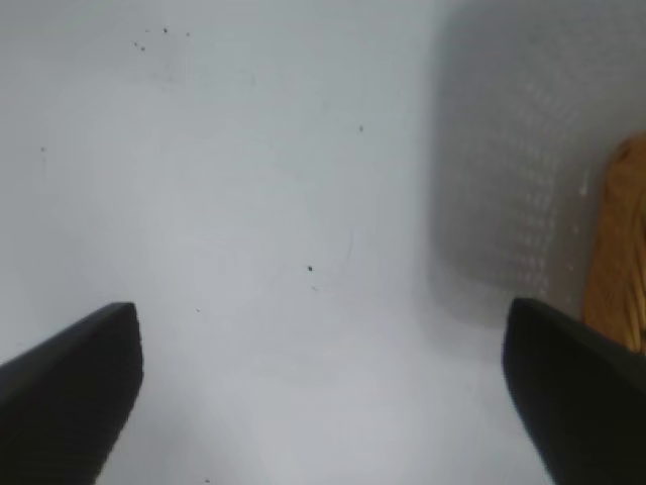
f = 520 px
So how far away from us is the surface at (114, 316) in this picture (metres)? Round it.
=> 0.11 metres
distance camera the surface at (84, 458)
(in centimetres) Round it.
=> 10 centimetres
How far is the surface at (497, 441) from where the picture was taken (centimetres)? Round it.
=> 32 centimetres
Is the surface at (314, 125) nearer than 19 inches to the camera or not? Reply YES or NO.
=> YES
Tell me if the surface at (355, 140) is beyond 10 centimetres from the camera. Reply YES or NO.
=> YES
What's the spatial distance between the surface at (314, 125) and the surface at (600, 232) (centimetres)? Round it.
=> 16 centimetres
